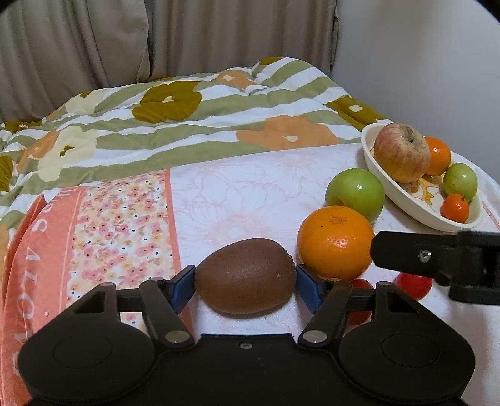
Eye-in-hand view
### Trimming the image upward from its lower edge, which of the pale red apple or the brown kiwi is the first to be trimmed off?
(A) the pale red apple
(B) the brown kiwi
B

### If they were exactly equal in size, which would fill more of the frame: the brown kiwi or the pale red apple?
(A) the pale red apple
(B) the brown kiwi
B

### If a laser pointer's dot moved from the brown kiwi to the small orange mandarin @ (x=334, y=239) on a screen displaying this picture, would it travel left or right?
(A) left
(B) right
B

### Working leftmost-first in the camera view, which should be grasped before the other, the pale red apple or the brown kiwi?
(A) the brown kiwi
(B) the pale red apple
A

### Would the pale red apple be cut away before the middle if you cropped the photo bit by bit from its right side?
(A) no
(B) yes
B

